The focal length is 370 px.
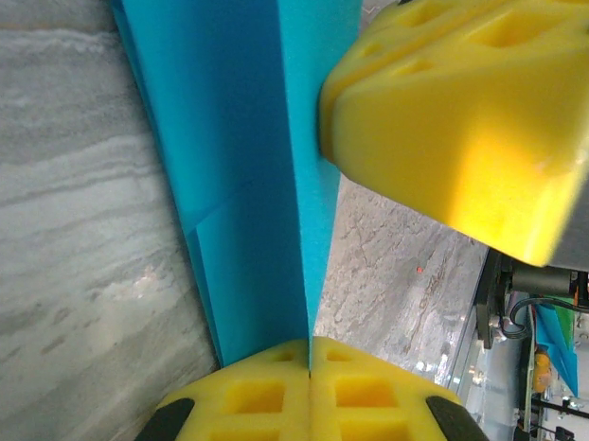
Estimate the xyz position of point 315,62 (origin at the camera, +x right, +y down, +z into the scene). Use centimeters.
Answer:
(0.4, -2.7, 6.4)

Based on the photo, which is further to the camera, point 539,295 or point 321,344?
point 539,295

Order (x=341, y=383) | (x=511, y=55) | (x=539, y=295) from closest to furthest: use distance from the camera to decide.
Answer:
(x=511, y=55) → (x=341, y=383) → (x=539, y=295)

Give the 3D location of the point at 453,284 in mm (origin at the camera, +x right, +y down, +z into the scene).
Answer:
(107, 43, 248)

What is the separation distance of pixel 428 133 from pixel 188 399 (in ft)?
0.194

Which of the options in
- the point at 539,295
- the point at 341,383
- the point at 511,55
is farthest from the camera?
the point at 539,295

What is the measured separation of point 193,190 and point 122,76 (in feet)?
0.071

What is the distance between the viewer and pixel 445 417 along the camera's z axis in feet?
0.186

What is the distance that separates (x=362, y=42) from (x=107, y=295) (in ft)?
0.215

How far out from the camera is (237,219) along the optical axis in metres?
0.070

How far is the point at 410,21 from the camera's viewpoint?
7.4cm

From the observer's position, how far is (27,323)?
0.170 ft

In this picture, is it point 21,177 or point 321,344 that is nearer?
point 21,177

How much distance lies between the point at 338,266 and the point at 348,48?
68 mm

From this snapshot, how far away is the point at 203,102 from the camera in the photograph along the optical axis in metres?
0.061

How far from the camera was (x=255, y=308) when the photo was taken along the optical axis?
7.9 cm

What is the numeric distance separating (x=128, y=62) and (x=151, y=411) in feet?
0.201

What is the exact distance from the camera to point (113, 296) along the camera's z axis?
61 mm

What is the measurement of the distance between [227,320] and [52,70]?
53 millimetres

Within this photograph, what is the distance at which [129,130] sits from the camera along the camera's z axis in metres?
0.062

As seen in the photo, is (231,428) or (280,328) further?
(280,328)

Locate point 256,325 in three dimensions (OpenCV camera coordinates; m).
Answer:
(-0.008, 0.023, 0.081)

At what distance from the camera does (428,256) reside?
199 millimetres
